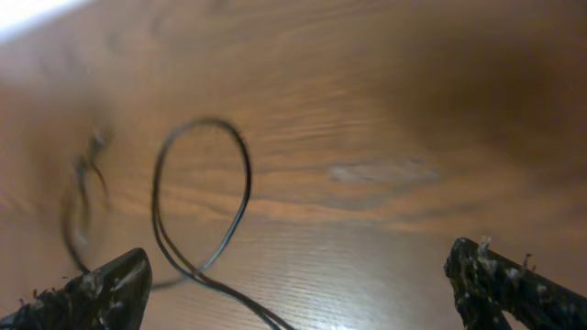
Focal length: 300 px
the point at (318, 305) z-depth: 0.240 m
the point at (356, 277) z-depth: 0.233 m
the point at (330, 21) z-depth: 0.277 m
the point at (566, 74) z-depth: 0.200 m
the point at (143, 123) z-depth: 0.353 m
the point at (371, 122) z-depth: 0.247 m
